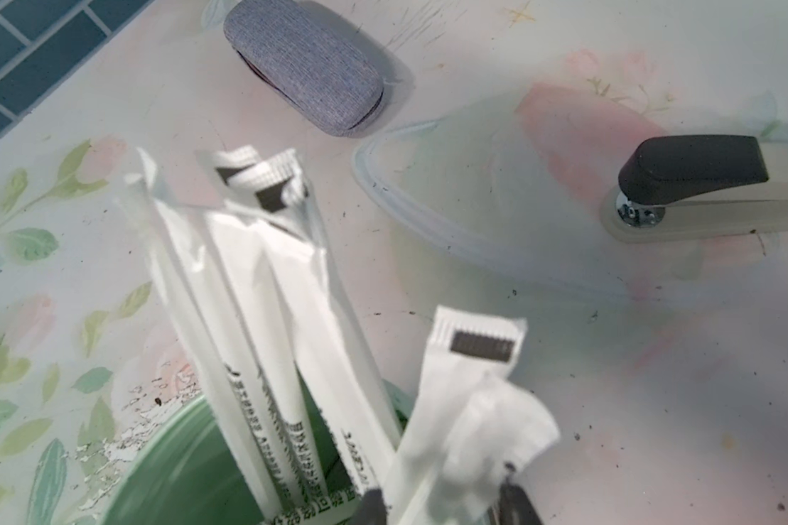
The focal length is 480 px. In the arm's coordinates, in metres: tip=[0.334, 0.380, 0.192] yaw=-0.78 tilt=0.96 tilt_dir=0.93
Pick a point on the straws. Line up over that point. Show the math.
Straws: pixel (258, 322)
Going straight down, the gripper lands at: (495, 505)
Gap right in the image: about -0.037 m
Gap up in the image: about 0.033 m
Image right, in the arm's axes = (cos(yaw), sin(yaw)) = (cos(-0.78), sin(-0.78)) = (0.711, -0.703)
Image up, in the arm's axes = (-sin(yaw), cos(yaw)) = (0.703, 0.711)
Move = gap right * image right + gap up * image up = -0.037 * (0.711, -0.703) + 0.033 * (0.703, 0.711) = (-0.003, 0.049) m
Goal = tip + move = (0.334, 0.380) + (-0.003, 0.049) = (0.331, 0.429) m
Length of the move = sqrt((-0.003)^2 + 0.049^2) = 0.049 m
Lined up before the move (within 0.02 m)? 0.049 >= 0.02, so no
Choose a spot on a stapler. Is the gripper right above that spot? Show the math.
Stapler: pixel (752, 183)
Going straight down, the gripper lands at: (495, 505)
Gap right in the image: about 0.141 m
Gap up in the image: about 0.136 m
Image right, in the arm's axes = (cos(yaw), sin(yaw)) = (cos(-0.78), sin(-0.78)) = (0.711, -0.703)
Image up, in the arm's axes = (-sin(yaw), cos(yaw)) = (0.703, 0.711)
Move = gap right * image right + gap up * image up = 0.141 * (0.711, -0.703) + 0.136 * (0.703, 0.711) = (0.196, -0.002) m
Goal = tip + move = (0.334, 0.380) + (0.196, -0.002) = (0.530, 0.378) m
Length of the move = sqrt(0.196^2 + (-0.002)^2) = 0.196 m
Lined up (within 0.02 m)? 0.196 >= 0.02, so no
